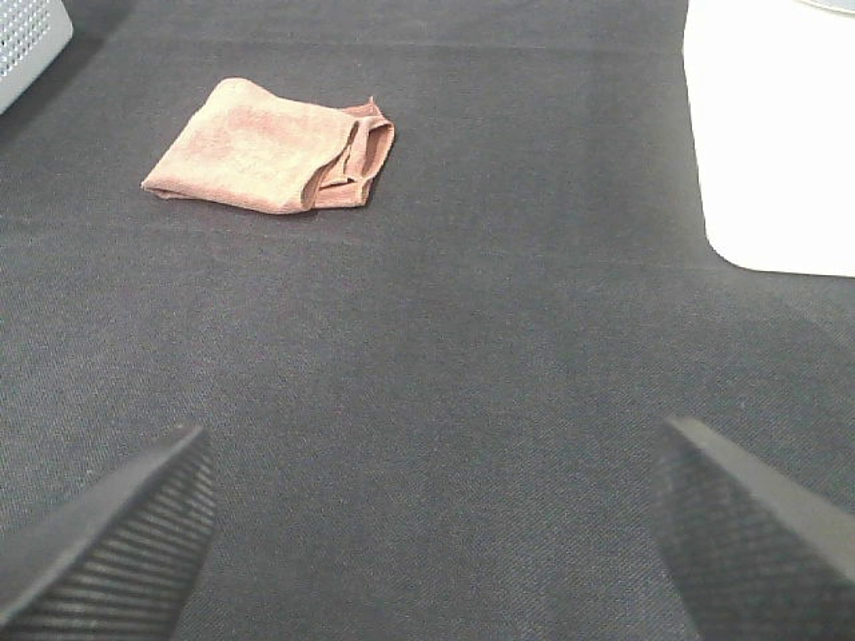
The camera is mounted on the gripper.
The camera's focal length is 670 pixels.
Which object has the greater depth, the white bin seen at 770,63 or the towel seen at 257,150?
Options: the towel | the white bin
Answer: the towel
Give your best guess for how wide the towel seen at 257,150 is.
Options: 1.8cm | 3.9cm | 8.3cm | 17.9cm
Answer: 17.9cm
